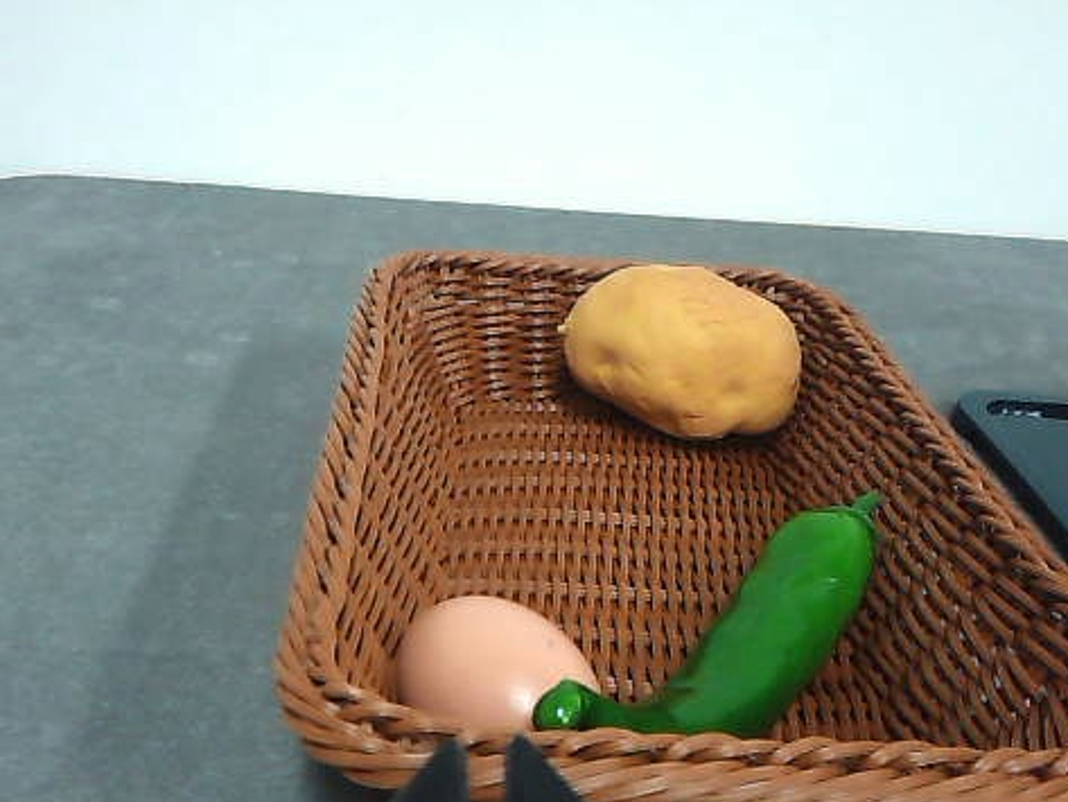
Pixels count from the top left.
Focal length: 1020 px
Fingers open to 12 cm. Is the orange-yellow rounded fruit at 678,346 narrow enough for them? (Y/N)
Y
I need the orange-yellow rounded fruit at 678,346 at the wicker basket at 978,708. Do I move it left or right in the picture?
Right
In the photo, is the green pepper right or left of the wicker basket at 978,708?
Left
